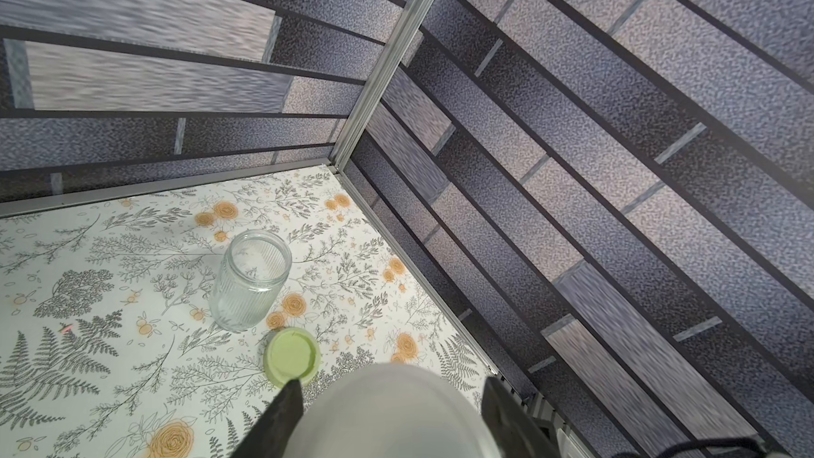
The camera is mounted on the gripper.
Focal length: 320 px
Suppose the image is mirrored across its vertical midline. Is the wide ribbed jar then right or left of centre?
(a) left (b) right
(b)

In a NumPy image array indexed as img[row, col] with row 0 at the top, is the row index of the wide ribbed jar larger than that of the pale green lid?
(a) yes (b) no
(b)

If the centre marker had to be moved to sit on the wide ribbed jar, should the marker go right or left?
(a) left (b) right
(a)

